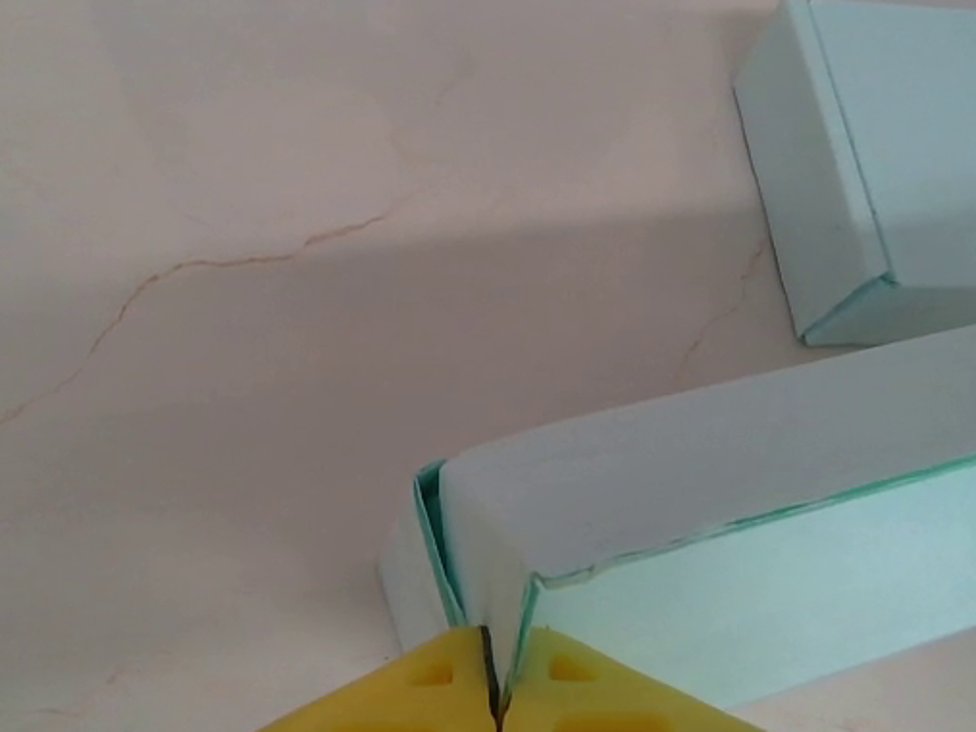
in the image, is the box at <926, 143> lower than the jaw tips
no
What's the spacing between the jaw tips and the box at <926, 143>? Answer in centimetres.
21.3 centimetres
